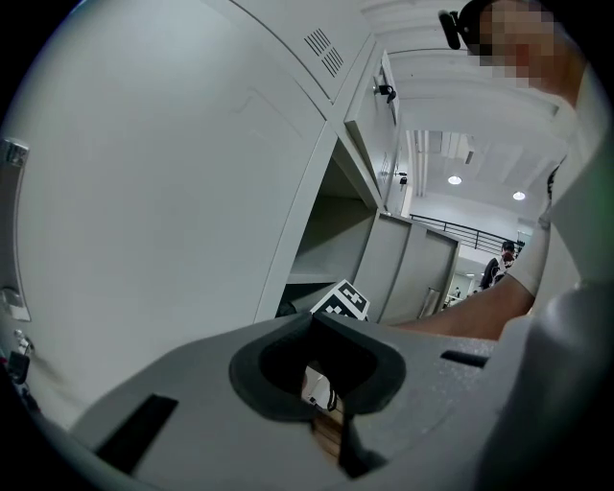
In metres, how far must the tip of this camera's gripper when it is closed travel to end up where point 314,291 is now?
0.349

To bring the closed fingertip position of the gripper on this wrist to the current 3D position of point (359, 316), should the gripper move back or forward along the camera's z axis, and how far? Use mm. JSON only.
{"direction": "forward", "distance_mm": 76}

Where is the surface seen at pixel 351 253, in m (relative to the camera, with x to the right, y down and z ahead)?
(0.121, 0.028, 0.401)

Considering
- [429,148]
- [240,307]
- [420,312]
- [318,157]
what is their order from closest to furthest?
[240,307] → [318,157] → [420,312] → [429,148]

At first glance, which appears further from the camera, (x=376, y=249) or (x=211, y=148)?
(x=376, y=249)

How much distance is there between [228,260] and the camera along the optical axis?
107mm

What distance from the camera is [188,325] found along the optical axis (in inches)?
3.46

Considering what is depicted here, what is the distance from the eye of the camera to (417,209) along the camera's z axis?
501.7 cm

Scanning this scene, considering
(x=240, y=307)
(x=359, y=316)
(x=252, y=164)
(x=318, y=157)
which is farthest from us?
(x=359, y=316)

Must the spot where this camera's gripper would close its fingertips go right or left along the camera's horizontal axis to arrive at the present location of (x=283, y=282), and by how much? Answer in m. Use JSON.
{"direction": "left", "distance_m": 0.037}

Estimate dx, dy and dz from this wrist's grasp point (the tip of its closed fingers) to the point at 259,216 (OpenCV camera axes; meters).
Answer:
(-0.050, -0.077, 0.008)

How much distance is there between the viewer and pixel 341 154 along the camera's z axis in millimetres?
201

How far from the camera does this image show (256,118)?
89mm

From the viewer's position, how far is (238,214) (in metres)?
0.103

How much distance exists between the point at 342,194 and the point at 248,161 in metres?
0.373

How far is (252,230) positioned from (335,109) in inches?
7.38

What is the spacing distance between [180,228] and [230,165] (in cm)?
5.5

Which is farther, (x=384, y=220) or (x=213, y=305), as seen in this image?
(x=384, y=220)

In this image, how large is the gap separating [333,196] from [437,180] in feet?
20.852

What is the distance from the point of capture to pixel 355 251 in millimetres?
396

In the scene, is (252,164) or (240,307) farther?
(240,307)

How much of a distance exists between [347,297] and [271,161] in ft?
0.682

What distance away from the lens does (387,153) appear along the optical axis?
31.7 cm

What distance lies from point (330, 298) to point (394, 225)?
0.276m

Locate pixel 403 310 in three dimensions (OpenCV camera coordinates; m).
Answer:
(0.249, 0.176, 0.322)

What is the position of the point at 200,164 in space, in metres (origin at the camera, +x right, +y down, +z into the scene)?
(-0.070, -0.051, 0.073)

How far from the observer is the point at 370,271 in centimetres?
36.0
